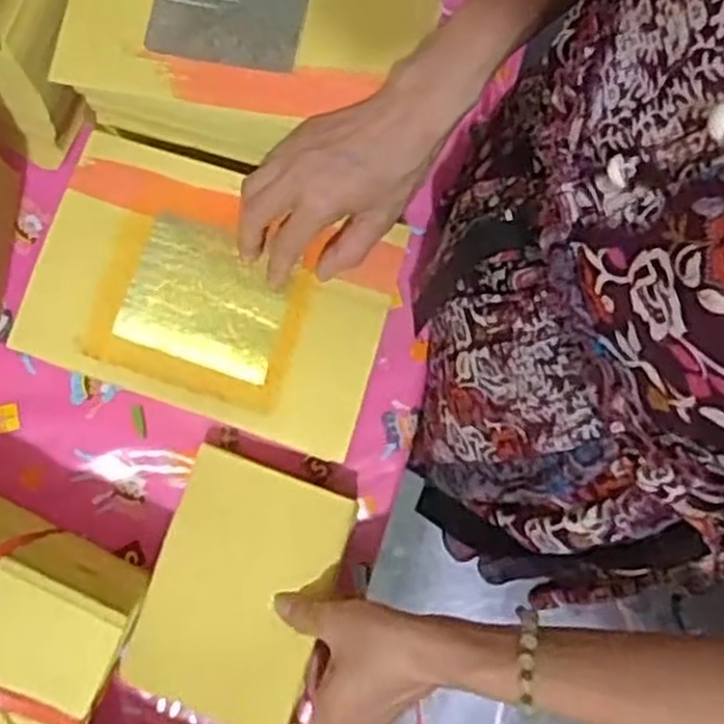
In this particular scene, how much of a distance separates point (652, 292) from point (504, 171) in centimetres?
19.6

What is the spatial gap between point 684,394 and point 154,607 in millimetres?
399

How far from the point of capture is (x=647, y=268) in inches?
11.38

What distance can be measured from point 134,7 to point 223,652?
443mm

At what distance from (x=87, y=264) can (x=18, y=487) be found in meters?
0.20

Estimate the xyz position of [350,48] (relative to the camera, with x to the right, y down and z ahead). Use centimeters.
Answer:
(-0.8, -21.1, 50.4)

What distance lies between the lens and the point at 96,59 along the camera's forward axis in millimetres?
490

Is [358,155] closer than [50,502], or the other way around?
[358,155]

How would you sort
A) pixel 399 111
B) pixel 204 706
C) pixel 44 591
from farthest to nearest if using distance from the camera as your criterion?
pixel 204 706
pixel 44 591
pixel 399 111

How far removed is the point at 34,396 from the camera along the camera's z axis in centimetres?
60.6

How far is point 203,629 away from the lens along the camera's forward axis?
0.56 metres

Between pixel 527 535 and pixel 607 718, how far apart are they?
0.342 feet

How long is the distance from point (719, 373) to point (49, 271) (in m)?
0.41

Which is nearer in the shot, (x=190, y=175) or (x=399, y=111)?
(x=399, y=111)

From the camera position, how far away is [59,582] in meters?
0.49

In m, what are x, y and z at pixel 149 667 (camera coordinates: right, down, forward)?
(-0.146, 0.199, 0.560)

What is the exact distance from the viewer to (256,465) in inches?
23.10

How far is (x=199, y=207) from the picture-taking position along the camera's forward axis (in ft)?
1.71

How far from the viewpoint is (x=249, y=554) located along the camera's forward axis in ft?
1.88

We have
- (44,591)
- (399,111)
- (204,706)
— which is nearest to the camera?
(399,111)

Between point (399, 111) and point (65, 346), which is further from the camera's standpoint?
point (65, 346)

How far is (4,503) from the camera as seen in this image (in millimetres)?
581

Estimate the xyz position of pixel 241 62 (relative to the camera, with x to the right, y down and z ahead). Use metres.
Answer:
(-0.082, -0.204, 0.504)
